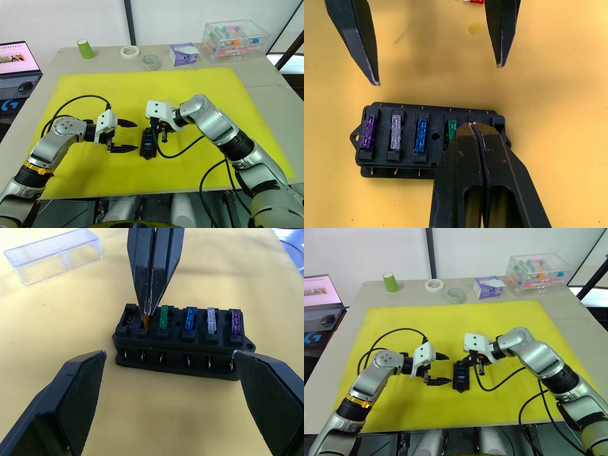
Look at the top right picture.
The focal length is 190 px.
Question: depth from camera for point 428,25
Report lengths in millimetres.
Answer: Approximately 156 mm.

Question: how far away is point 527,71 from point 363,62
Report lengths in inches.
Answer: 4 in or so.

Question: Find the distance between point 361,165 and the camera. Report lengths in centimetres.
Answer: It's about 10 cm away.

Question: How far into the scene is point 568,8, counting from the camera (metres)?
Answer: Estimated at 0.16 m.

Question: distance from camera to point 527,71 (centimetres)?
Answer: I'd say 14 cm.

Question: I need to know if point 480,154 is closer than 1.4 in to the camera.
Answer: no

